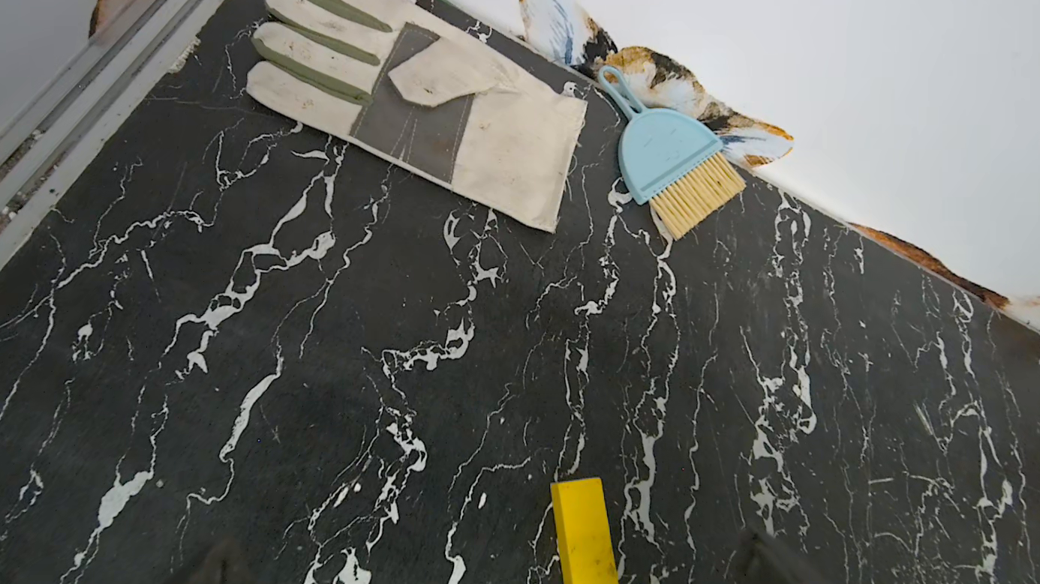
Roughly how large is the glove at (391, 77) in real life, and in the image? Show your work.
Physical size ≈ 24.3 cm
Edges: (268, 22), (570, 158)
Size in the image = √((570 - 268)² + (158 - 22)²) = 331 px
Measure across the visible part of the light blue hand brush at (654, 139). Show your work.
Physical size ≈ 16.1 cm
Edges: (601, 69), (710, 213)
Size in the image = √((710 - 601)² + (213 - 69)²) = 181 px
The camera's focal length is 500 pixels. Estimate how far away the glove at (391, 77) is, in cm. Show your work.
Distance from the camera = focal length × physical size / size in the image = 500 × 24.3 / 331 = 36.7 cm
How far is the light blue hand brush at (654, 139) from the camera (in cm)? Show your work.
Distance from the camera = focal length × physical size / size in the image = 500 × 16.1 / 181 = 44.5 cm
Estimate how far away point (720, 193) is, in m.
0.447
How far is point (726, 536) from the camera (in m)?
0.344
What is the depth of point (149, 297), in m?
0.287
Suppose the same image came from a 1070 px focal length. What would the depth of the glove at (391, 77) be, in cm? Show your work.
Distance from the camera = focal length × physical size / size in the image = 1070 × 24.3 / 331 = 78.6 cm
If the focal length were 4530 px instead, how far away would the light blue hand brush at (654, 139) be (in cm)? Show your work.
Distance from the camera = focal length × physical size / size in the image = 4530 × 16.1 / 181 = 402.9 cm
